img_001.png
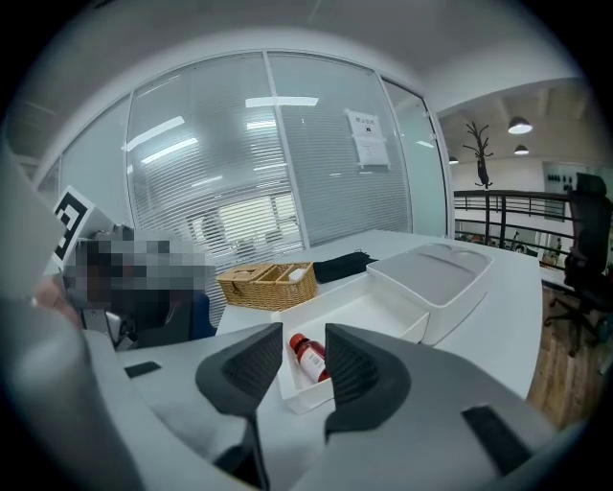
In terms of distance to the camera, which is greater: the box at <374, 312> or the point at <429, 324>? the box at <374, 312>
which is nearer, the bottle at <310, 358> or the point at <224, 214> the bottle at <310, 358>
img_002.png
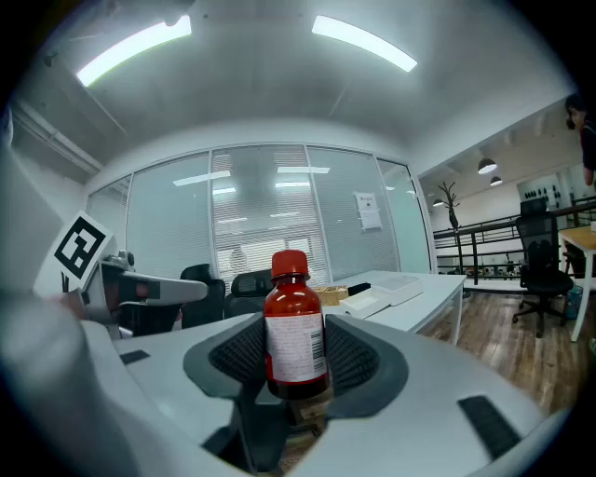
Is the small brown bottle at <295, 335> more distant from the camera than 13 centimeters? no
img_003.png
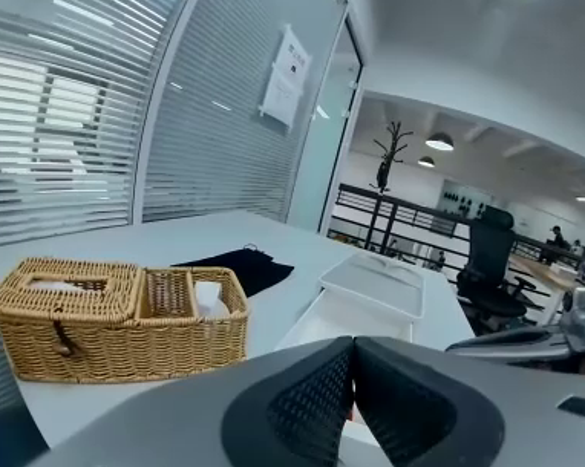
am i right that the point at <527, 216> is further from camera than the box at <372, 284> yes
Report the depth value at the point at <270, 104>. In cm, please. 106.0 centimeters
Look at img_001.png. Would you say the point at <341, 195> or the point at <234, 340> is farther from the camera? the point at <341, 195>
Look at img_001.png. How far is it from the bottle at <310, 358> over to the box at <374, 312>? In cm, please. 16.5 centimeters
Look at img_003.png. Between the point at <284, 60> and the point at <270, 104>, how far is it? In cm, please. 23.9 centimeters
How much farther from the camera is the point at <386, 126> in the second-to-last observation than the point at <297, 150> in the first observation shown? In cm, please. 117.4 centimeters
